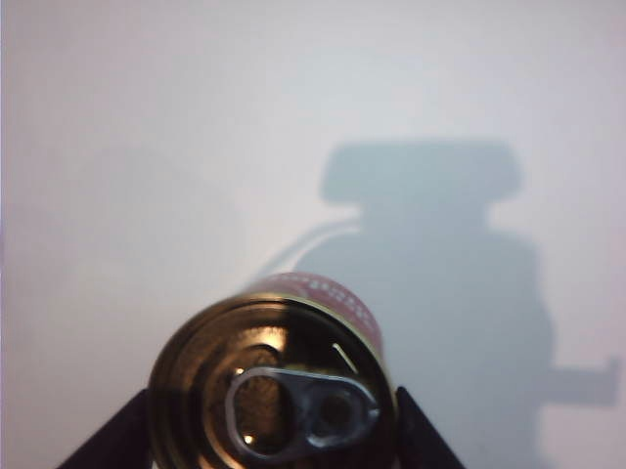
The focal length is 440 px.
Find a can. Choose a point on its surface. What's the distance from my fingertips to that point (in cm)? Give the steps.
Where the fingertips would meet: pixel (277, 406), depth ≈ 9.6 cm
Can: pixel (270, 380), depth ≈ 9.3 cm
Ahead = object depth - fingertip depth = 9.3 - 9.6 = -0.3 cm
Right of the fingertips ≈ -0.1 cm
Down from the fingertips ≈ -0.6 cm
Total distance = sqrt(ahead^2 + right^2 + down^2) = sqrt((-0.3)^2 + (-0.1)^2 + (-0.6)^2) = 0.7 cm
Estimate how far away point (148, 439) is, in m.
0.091
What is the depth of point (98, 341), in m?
0.217
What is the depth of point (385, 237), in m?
0.198
